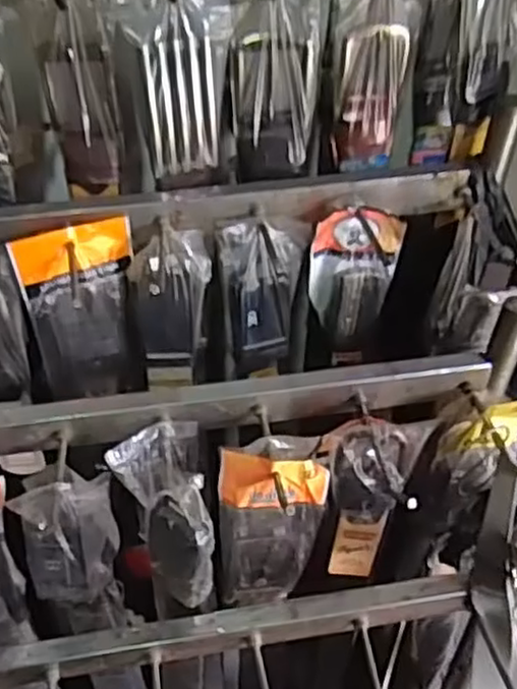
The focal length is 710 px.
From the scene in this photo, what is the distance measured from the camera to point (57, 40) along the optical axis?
1.601 feet

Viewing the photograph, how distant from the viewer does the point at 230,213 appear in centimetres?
52.7

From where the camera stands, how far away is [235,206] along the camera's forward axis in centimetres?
52.8

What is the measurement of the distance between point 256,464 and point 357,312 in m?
0.170

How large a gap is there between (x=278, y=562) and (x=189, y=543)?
12.8 cm

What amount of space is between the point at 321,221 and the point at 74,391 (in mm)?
230

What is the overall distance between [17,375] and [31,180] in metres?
0.191

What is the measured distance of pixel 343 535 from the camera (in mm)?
537

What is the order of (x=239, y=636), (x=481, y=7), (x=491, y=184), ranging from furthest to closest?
(x=491, y=184) → (x=481, y=7) → (x=239, y=636)

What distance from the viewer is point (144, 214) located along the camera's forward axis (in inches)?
20.04

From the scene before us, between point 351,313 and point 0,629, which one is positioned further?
point 351,313

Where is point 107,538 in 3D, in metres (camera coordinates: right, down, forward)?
(-0.106, 0.137, 0.482)

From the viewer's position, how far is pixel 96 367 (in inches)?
22.09

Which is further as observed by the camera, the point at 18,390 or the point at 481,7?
the point at 18,390

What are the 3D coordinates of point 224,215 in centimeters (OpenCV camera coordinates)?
(-2.5, -9.1, 52.3)

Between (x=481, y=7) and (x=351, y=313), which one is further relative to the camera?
(x=351, y=313)

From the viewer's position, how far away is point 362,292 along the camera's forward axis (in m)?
0.556

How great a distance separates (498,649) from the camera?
45.6 cm

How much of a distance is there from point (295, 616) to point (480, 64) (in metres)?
0.390

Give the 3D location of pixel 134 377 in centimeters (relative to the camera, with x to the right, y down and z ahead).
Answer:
(-10.0, 2.7, 56.5)

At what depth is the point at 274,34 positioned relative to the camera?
48.9cm

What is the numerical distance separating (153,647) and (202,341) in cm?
23.8

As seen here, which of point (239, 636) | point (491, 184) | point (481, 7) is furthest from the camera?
point (491, 184)
